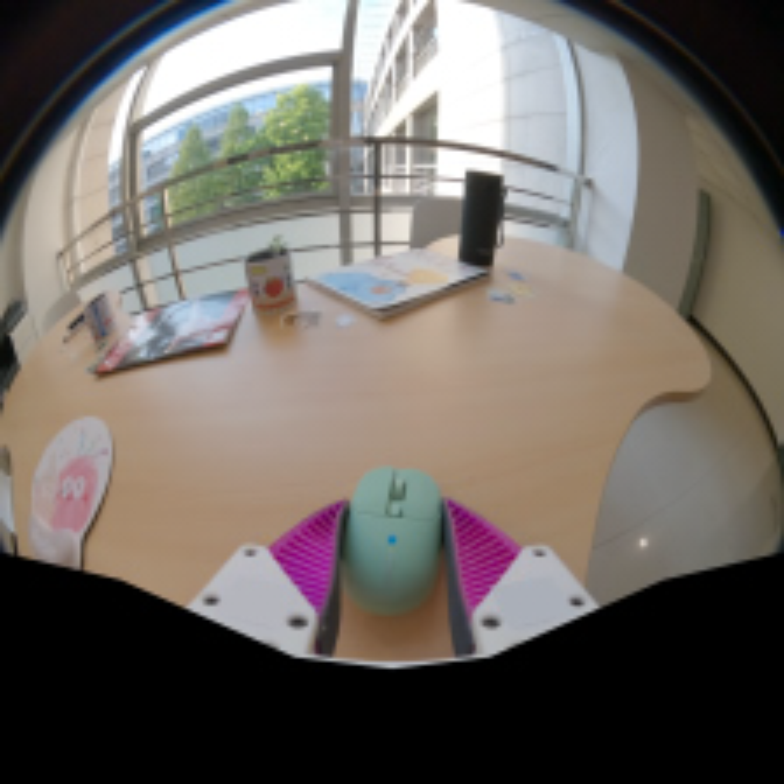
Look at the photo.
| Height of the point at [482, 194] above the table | 16.0 centimetres |
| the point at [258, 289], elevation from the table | 4.2 centimetres |
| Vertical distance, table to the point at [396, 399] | 0.0 centimetres |
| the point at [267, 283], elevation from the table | 5.0 centimetres |
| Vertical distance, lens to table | 19.7 centimetres |
